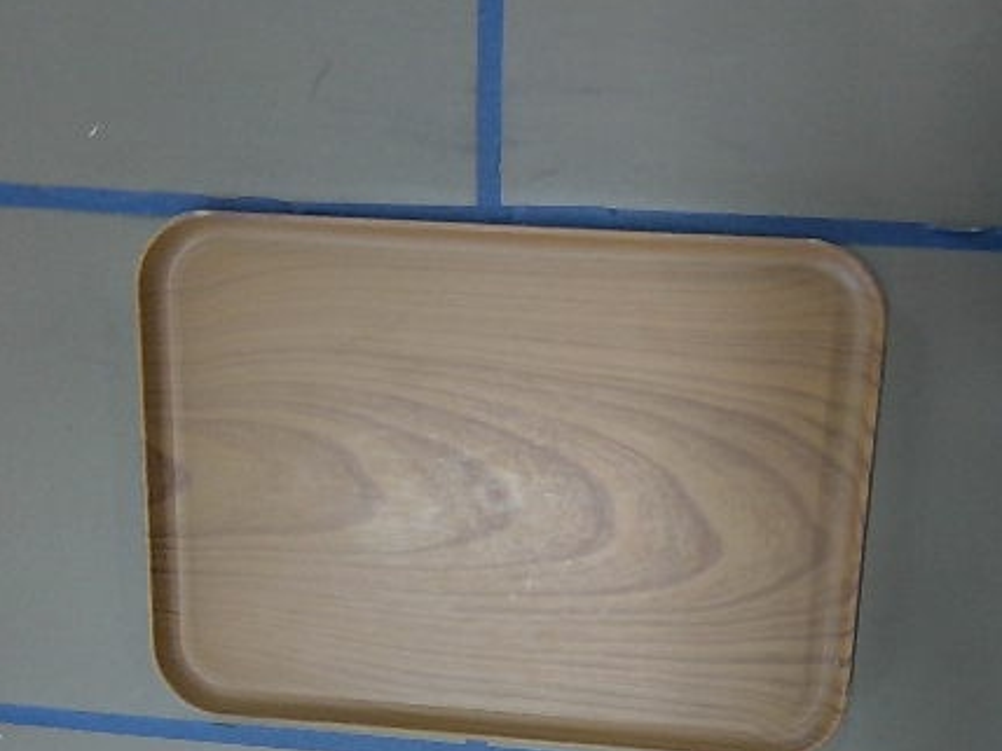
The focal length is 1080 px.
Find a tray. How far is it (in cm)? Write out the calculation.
Location: (495, 480)
Endpoints: (149, 469), (865, 502)
Size in pixels = sqrt((865 - 149)^2 + (502 - 469)^2) = 717 px
Physical size ≈ 31.0 cm
Depth = focal length * physical size / size in pixels = 1080 * 31.0 / 717 = 46.7 cm
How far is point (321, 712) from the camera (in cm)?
49.7
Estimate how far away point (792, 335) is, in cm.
43.9
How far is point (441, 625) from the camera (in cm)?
48.2
